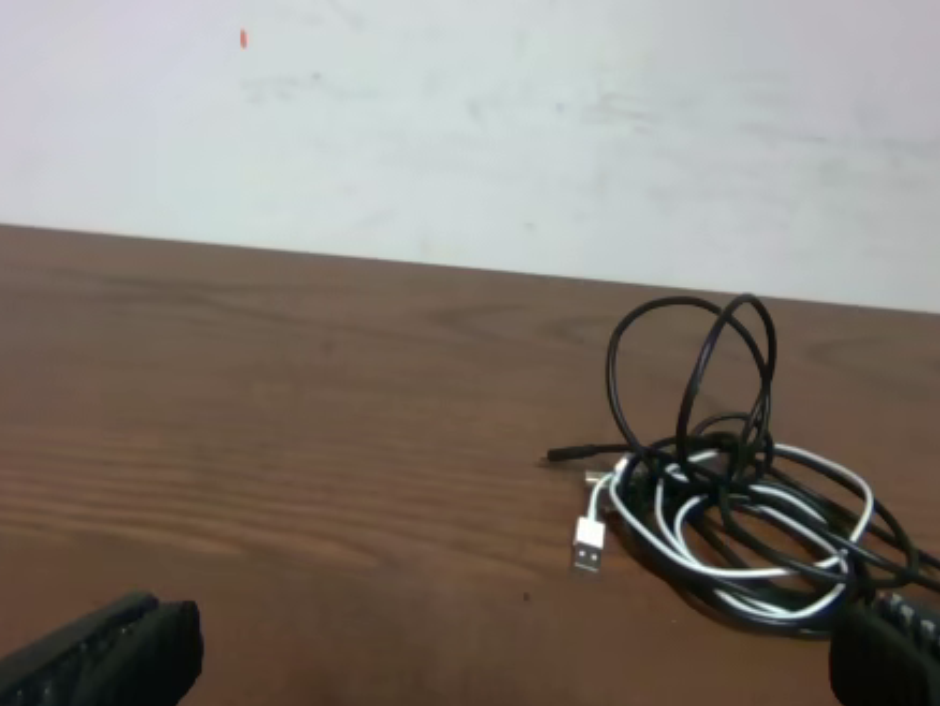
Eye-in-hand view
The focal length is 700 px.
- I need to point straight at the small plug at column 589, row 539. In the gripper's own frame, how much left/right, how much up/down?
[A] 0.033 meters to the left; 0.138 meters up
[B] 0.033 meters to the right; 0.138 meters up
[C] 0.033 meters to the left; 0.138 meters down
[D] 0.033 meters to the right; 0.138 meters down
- [D] 0.033 meters to the right; 0.138 meters down
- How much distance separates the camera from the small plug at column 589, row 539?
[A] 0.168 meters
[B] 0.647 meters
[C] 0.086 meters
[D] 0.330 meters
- [D] 0.330 meters
